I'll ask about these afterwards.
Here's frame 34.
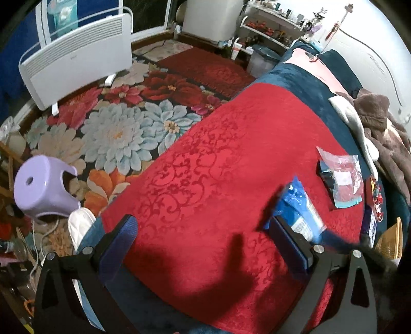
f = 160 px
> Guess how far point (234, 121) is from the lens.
about 231 mm
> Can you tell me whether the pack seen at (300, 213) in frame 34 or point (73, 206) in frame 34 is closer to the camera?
the pack seen at (300, 213) in frame 34
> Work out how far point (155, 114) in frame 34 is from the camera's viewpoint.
about 802 mm
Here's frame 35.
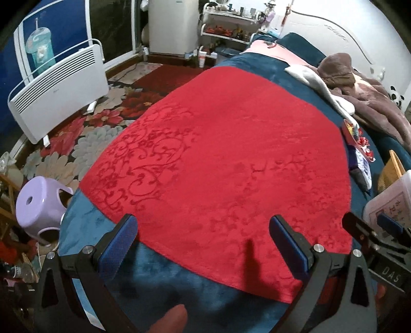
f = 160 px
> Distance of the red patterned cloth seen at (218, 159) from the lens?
about 180 mm
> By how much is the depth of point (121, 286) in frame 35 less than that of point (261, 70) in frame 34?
975 mm
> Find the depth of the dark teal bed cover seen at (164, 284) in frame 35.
about 107 mm
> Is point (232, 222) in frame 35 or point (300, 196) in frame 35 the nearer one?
point (232, 222) in frame 35
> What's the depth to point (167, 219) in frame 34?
about 147 mm
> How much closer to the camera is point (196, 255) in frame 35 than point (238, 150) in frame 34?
78 mm
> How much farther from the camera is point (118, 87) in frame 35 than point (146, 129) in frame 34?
347 mm
